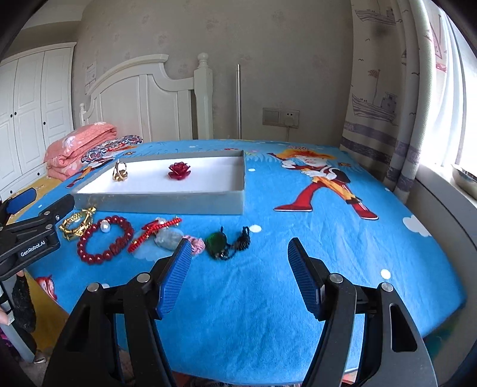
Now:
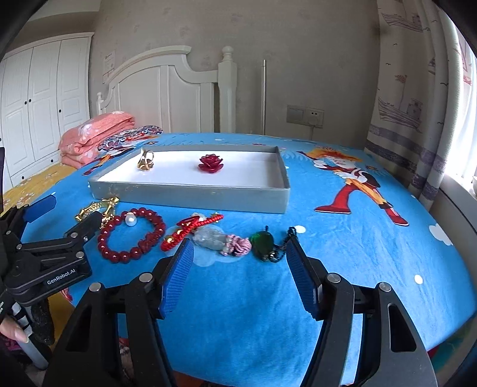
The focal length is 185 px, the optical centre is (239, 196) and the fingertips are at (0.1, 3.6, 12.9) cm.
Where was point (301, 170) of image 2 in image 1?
[268, 171]
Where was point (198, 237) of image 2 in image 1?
[158, 239]
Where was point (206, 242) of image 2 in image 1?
[165, 243]
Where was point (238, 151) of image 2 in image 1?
[207, 157]
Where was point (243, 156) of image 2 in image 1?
[211, 161]
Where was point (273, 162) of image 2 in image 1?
[240, 166]
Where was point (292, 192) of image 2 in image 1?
[253, 194]
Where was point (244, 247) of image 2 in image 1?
[197, 247]
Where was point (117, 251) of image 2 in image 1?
[93, 255]
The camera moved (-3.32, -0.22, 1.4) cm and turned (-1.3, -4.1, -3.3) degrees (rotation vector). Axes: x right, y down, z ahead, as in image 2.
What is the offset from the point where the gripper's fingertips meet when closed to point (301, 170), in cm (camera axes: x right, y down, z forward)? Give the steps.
Match in image 1: (268, 171)
Lens distortion: too large to triangulate
Estimated depth ≈ 32.3 cm
Right of the camera ≈ 11.3 cm
Down from the camera ≈ -4.9 cm
Offset = (right, down, depth) - fingertips = (11.3, -4.9, 32.3) - (0.1, 3.6, 12.9) = (11.2, -8.5, 19.4) cm
Between the fingers? no
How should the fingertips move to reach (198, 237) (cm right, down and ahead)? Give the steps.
Match in image 1: (158, 239)
Lens distortion: too large to triangulate
Estimated depth ≈ 15.7 cm
Right of the camera ≈ -3.7 cm
Down from the camera ≈ 3.6 cm
Offset = (right, down, depth) - fingertips = (-3.7, 3.6, 15.7) - (0.1, 3.6, 12.9) = (-3.8, 0.0, 2.8) cm
Between the fingers? no
